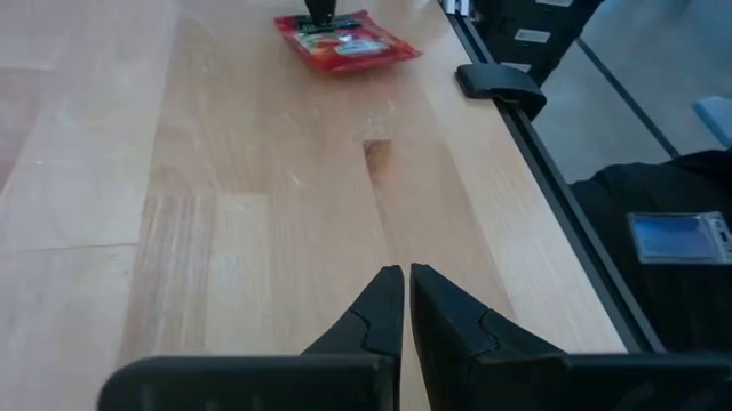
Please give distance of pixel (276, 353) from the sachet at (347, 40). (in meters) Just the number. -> 0.189
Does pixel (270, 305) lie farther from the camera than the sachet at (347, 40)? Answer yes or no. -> no
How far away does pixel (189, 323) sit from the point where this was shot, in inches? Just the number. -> 5.0
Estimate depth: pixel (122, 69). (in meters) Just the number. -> 0.194
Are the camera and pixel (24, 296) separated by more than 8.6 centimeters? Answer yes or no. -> yes
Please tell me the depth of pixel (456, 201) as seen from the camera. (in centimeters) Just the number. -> 18.1
